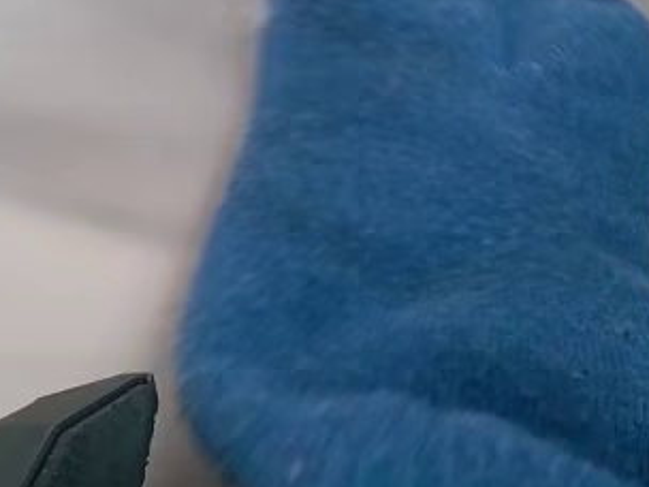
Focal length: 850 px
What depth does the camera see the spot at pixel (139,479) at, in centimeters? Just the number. 8.8
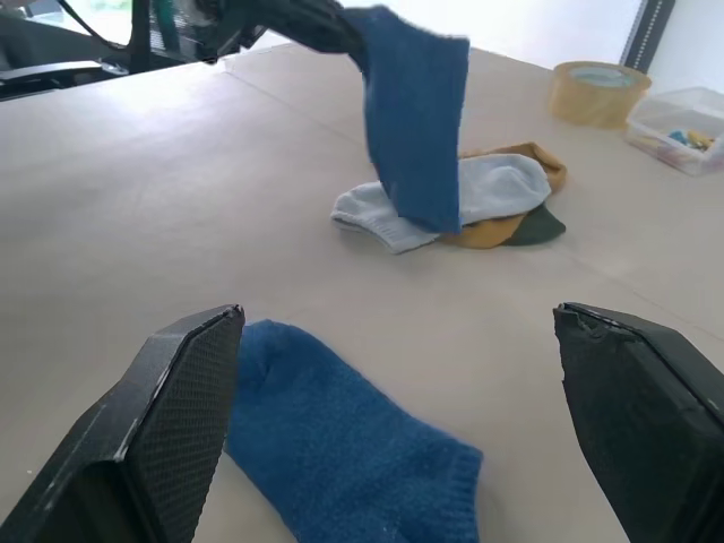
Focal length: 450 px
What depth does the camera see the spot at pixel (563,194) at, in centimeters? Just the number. 41.3
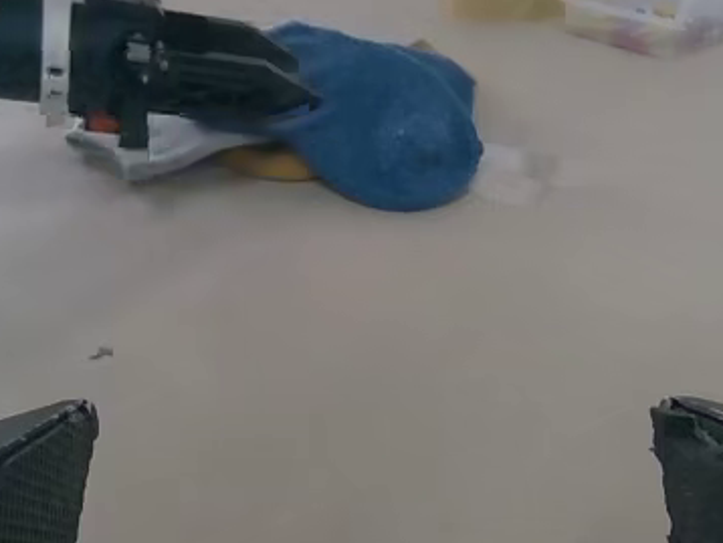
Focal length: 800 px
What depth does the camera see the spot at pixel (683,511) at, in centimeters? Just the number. 9.3
